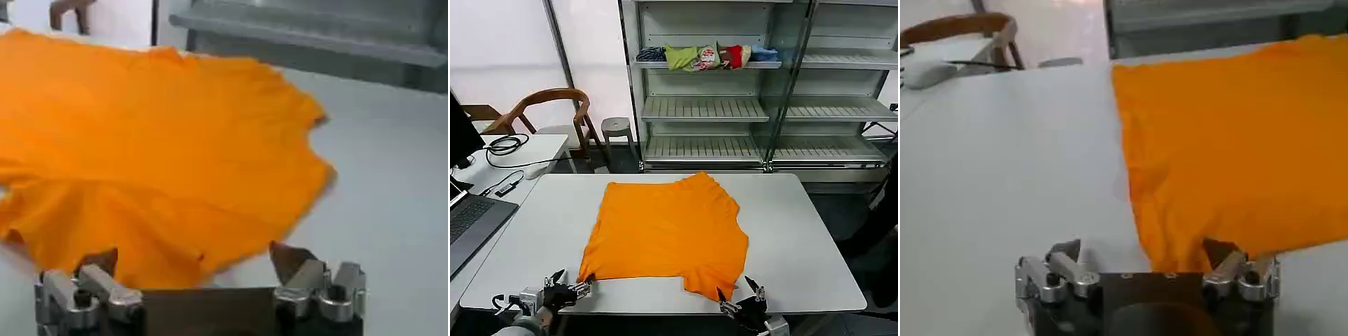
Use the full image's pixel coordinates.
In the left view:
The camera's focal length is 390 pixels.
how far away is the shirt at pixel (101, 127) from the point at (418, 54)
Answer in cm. 117.4
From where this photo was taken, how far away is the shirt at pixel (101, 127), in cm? 39.0
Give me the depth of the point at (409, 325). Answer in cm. 22.7
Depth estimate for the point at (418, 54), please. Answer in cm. 125.9
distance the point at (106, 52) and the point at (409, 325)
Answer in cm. 57.0
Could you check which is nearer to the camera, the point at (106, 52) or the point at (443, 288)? point at (443, 288)
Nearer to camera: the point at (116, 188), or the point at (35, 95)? point at (116, 188)
